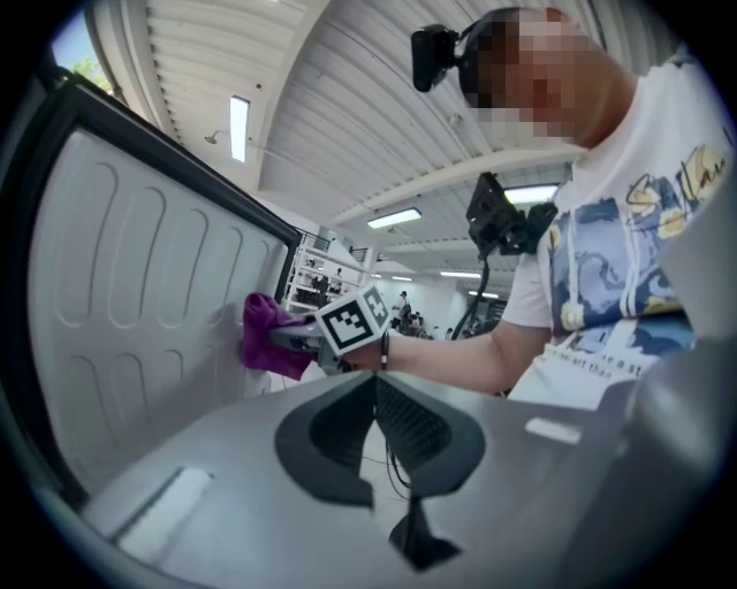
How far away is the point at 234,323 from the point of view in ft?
0.731

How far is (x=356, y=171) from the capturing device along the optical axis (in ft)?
7.155

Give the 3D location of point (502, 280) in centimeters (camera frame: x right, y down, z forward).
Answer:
(313.1, -22.8, 357.0)

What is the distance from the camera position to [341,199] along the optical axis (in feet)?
9.993

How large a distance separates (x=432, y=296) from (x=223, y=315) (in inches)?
175.45

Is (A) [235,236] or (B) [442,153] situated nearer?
(A) [235,236]

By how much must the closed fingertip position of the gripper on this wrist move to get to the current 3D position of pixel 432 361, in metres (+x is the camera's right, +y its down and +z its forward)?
(0.088, 0.060, 0.143)

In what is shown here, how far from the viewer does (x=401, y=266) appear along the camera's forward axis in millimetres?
4409

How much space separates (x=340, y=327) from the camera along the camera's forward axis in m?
0.213

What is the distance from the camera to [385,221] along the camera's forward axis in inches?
110.65

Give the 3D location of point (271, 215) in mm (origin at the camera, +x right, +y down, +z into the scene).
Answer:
(-156, -116, 237)

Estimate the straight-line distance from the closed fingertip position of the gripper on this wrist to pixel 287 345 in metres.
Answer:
0.195

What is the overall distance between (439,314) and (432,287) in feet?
2.388

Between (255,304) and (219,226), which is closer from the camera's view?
(219,226)

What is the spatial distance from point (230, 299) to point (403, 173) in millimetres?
2441

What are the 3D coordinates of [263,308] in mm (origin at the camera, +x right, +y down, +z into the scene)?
(-163, 29, 236)

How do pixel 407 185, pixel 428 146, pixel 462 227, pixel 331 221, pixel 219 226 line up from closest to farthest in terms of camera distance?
pixel 219 226 → pixel 428 146 → pixel 407 185 → pixel 462 227 → pixel 331 221

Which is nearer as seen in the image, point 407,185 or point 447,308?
point 407,185

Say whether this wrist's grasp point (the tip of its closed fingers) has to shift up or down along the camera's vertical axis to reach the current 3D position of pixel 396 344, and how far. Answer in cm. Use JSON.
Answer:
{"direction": "down", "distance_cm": 3.1}

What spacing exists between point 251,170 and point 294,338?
3.422 meters

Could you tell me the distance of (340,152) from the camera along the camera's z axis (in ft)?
6.051

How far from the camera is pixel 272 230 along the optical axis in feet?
0.807

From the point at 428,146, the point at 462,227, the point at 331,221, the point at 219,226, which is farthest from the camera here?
the point at 331,221

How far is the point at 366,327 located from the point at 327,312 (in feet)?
0.172

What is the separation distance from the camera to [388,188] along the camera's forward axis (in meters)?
2.405

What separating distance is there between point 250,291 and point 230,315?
4.8cm

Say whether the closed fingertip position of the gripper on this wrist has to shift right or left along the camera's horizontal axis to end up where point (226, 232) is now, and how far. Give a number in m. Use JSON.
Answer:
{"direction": "left", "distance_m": 0.194}
